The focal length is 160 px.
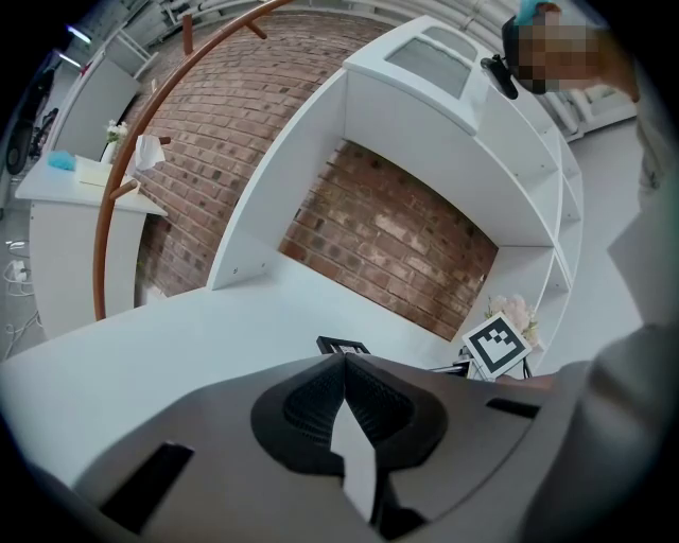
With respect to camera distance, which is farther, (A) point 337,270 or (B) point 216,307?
(A) point 337,270

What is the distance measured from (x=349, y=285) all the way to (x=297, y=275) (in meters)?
0.189

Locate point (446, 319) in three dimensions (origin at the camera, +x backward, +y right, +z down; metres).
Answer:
(-0.598, 0.437, 0.196)

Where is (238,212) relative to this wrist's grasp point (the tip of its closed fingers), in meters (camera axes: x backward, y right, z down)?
(-0.112, -0.176, -0.151)

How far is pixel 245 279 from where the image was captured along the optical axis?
353mm

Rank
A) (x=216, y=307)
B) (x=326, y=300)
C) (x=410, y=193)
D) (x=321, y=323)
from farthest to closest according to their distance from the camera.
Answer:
(x=410, y=193) → (x=326, y=300) → (x=321, y=323) → (x=216, y=307)

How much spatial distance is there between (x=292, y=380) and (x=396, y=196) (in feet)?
1.979

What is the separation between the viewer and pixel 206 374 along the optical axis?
0.117 meters

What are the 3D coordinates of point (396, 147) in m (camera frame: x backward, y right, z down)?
(-0.376, 0.152, -0.358)

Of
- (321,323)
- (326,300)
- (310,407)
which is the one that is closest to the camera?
(310,407)

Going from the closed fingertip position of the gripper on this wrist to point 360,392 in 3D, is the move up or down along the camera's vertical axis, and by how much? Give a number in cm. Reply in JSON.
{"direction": "down", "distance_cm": 2.1}

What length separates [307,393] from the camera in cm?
6.7

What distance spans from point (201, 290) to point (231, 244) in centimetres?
9.8

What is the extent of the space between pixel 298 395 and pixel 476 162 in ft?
1.626

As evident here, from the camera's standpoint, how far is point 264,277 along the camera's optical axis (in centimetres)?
43.7

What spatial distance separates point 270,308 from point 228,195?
506mm

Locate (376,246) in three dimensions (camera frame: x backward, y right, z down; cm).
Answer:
(-54.9, 11.6, -9.4)

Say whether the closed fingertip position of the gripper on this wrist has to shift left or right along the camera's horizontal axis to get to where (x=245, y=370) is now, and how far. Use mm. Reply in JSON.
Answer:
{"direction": "left", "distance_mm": 121}

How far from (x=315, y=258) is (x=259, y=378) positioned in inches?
19.53

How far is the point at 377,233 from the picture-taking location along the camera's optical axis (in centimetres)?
54.4

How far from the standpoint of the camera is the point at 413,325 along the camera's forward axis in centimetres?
50.9

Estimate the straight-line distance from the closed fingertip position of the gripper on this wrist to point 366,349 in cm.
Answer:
26.9

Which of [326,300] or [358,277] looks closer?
[326,300]

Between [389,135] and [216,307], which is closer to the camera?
[216,307]

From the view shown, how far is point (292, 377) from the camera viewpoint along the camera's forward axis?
0.233 feet

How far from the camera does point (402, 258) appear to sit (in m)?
0.558

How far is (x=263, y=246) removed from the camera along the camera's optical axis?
1.189 feet
